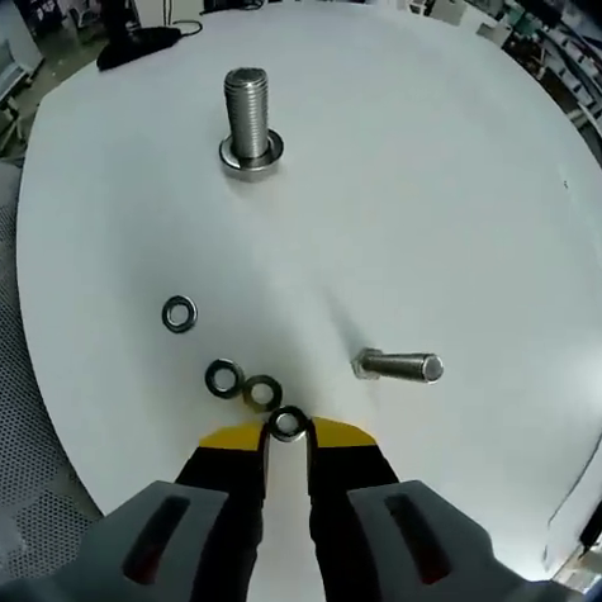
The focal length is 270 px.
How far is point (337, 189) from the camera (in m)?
0.154
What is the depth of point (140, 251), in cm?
14.4
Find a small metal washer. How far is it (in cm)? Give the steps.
Position in the image: (179, 301)
Opposite edges: (179, 295), (179, 332)
Apparent size = 332 - 295 = 37 px
True size ≈ 2.0 cm
Depth = focal length * true size / apparent size = 270 * 2.0 / 37 = 14.6 cm
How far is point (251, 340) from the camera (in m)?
0.136
